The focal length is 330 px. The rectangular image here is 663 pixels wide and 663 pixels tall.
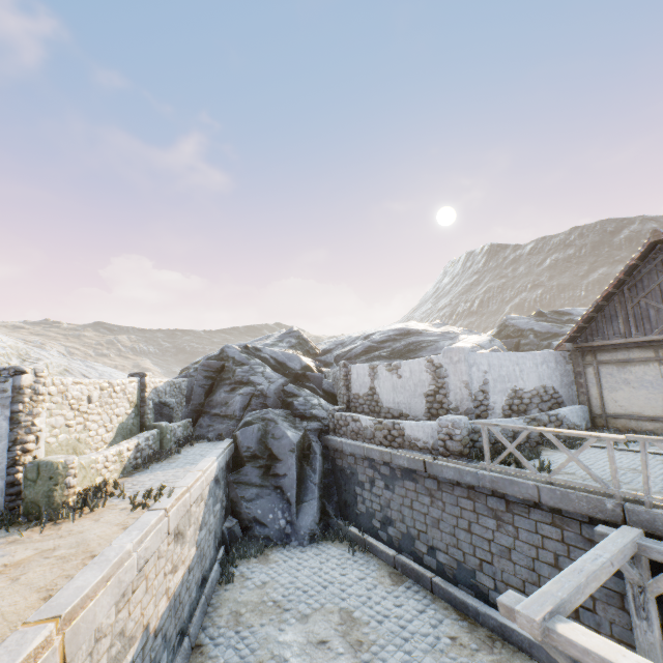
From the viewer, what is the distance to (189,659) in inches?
281

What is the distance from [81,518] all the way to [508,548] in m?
9.21

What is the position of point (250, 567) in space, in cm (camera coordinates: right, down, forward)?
(-259, 752, 1058)

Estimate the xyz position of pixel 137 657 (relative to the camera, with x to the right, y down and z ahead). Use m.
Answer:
(-3.07, 5.15, 5.24)

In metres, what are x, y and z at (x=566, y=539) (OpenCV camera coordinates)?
(4.69, 4.15, 6.62)

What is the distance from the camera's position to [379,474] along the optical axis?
1144cm

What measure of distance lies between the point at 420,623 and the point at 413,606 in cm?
57

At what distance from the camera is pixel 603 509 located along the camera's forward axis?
238 inches

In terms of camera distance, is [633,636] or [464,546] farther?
[464,546]

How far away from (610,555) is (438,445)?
4901 millimetres

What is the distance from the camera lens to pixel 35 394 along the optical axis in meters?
7.56

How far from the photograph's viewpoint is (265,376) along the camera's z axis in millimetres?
16359

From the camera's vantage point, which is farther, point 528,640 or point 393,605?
point 393,605

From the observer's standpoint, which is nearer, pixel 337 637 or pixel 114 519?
pixel 114 519

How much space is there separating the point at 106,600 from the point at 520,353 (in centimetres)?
1205

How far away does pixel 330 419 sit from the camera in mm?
14578

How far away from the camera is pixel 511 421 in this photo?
10.0 m

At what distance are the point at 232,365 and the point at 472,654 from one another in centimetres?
1397

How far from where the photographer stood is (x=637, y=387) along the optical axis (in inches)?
407

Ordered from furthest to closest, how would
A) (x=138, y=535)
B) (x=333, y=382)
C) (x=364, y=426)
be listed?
(x=333, y=382) > (x=364, y=426) > (x=138, y=535)

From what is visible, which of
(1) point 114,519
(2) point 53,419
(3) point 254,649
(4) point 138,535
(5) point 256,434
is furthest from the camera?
(5) point 256,434

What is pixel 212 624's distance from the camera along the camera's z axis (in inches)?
321

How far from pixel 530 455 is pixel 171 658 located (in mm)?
9481
